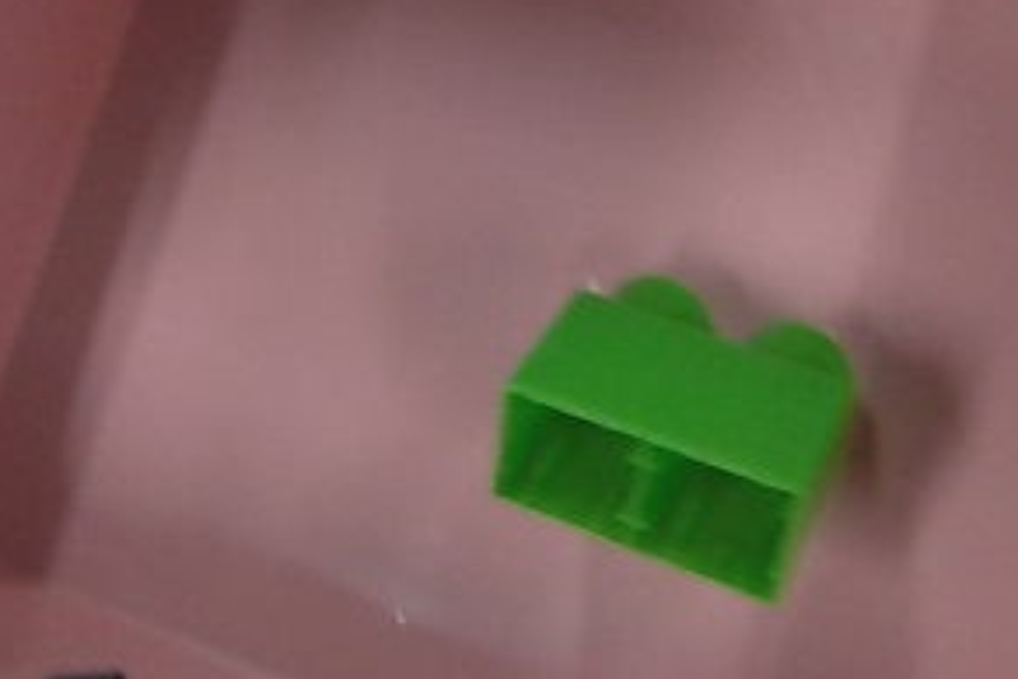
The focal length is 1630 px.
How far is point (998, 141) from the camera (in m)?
0.36
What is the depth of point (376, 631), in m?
0.39
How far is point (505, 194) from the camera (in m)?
0.40
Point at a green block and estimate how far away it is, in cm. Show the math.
Location: (680, 442)
Opposite edges: (523, 363), (828, 479)
Size in the image = sqrt((828 - 523)^2 + (479 - 363)^2) = 326 px
Actual size ≈ 6.7 cm
Depth = focal length * actual size / size in the image = 1630 * 6.7 / 326 = 33.5 cm
